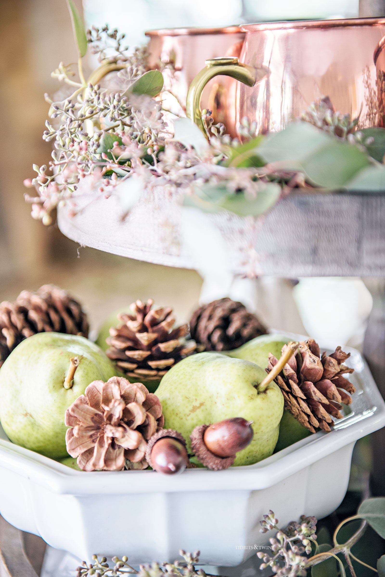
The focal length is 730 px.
I need the actual distance from the green pear at pixel (222, 400) to the acorn cap at pixel (206, 453), not the on-screen one.
(1) 3.8 cm
(2) 0.5 cm
(3) 1.0 cm
(4) 1.9 cm
(1)
what depth is the small pine cone at pixel (113, 425) at
(1) 41.9 cm
(2) 26.1 cm
(3) 16.2 cm
(1)
What's the distance to the green pear at pixel (222, 400) from the camera position?
(1) 20.9 cm
(2) 90.3 cm
(3) 10.0 cm
(4) 43.4 cm
(4)
how far away is the acorn at pixel (221, 442) from the camera in this shot
(1) 86.6 cm
(2) 40.1 cm
(2)
So how far away from us is the acorn cap at pixel (206, 453) in this picture?
(1) 4.8 cm
(2) 9.8 cm
(3) 40.8 cm
(4) 20.0 cm
(3)
